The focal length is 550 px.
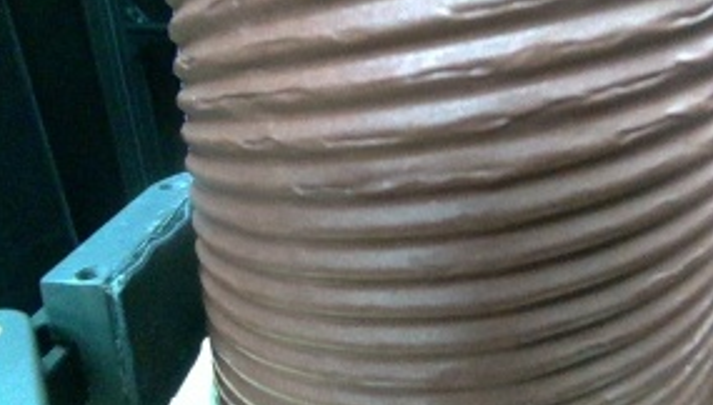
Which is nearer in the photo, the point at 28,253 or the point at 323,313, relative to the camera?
the point at 323,313

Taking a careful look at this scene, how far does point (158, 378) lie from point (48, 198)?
1307 mm

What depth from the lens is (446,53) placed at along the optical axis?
4.5 centimetres

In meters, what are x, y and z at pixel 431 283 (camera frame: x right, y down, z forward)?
(0.007, 0.008, 0.052)

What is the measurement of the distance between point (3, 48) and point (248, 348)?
4.089ft

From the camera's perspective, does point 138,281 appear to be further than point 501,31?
Yes

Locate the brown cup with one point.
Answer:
[474,166]

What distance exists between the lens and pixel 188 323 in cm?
8.1

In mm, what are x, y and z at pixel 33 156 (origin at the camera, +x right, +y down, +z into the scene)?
(-661, -98, 1173)

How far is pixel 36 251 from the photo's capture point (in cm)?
120.8

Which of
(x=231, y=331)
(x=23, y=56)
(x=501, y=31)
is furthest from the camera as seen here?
(x=23, y=56)

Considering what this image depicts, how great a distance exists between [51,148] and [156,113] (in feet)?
0.783

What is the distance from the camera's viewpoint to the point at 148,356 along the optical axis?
73 mm

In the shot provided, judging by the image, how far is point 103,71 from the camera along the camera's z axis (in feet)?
4.129

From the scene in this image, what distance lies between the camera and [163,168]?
1.396 metres

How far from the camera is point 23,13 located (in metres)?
1.095

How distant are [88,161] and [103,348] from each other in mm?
1363

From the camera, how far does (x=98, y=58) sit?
1.248 m
